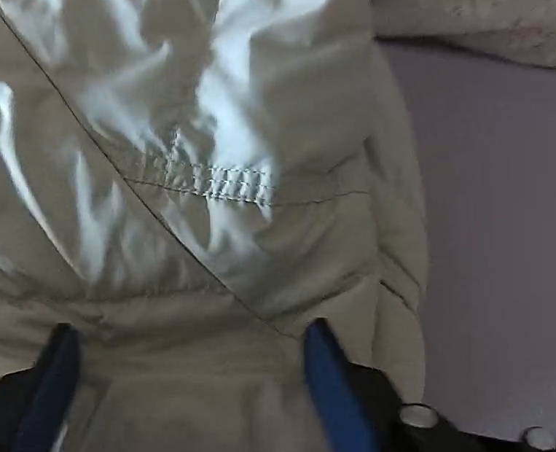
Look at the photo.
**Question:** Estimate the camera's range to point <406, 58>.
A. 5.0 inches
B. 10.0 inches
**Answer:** B

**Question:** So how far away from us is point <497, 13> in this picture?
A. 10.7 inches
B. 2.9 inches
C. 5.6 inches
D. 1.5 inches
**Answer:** A

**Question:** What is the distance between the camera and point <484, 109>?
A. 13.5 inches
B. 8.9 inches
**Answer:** B

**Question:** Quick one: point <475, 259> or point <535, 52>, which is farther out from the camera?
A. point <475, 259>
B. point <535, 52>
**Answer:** B

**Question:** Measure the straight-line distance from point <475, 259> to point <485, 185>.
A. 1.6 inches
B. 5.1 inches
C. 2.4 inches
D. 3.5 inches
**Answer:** A

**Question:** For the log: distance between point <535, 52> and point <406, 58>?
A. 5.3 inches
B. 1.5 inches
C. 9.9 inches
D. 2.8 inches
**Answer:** A

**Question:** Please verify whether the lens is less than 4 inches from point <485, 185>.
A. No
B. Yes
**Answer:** A

